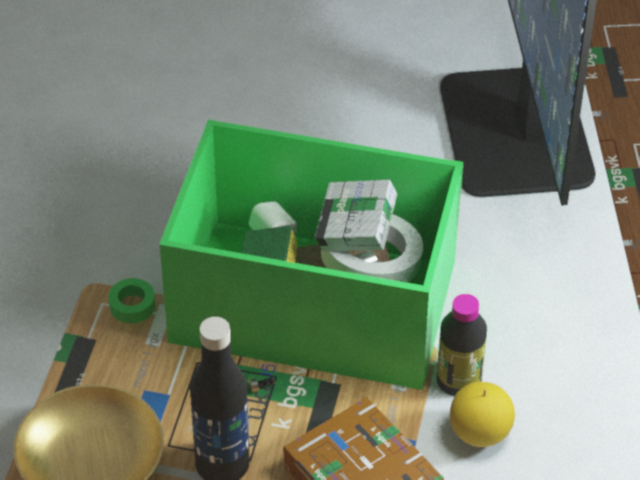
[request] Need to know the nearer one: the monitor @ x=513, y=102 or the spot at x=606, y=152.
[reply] the monitor @ x=513, y=102
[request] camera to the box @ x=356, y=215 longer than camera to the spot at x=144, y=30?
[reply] Nope.
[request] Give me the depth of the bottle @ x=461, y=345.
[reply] The camera is 2.18 meters from the bottle @ x=461, y=345.
